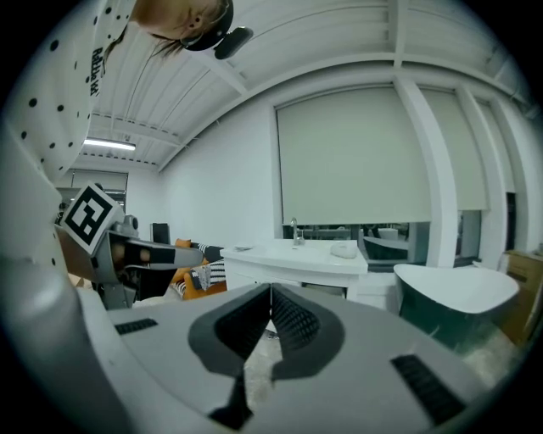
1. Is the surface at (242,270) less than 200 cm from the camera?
Yes
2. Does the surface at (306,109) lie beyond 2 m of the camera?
No
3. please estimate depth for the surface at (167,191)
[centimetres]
Its depth is about 279 cm.
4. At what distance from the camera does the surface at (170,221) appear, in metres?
2.69 m.
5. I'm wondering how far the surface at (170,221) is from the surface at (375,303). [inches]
That's roughly 156 in.
